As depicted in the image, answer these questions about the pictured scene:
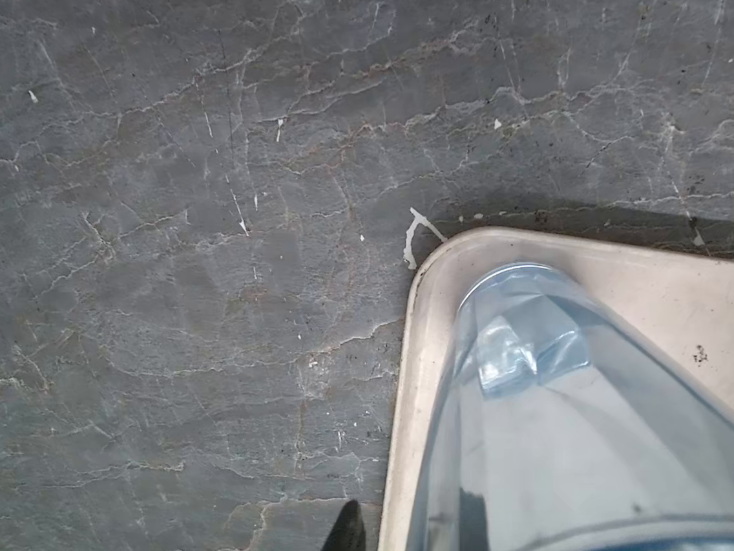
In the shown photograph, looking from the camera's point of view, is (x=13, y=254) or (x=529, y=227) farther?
(x=13, y=254)

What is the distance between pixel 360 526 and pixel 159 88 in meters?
0.177

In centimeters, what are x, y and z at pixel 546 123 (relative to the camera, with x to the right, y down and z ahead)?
(7.0, -5.5, 16.3)

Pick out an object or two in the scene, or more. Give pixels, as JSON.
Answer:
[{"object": "tall translucent blue tumbler", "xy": [593, 449]}]

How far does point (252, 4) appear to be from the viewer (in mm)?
171

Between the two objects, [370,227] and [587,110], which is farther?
[370,227]

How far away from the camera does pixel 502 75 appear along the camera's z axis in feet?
0.528

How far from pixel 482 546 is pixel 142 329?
0.210 metres

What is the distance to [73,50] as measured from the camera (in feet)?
0.625

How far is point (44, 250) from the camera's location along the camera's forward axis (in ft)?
0.733

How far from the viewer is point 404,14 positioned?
16.2 cm

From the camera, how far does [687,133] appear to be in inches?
6.05

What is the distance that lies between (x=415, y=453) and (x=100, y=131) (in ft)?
0.650

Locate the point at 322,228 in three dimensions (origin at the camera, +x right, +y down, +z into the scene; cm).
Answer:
(-1.8, -1.9, 19.3)

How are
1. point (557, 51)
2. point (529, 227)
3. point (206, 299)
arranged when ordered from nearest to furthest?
point (557, 51)
point (529, 227)
point (206, 299)

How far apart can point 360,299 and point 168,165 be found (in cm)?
9.9

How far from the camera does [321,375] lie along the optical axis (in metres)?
0.216

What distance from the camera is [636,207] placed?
165 millimetres
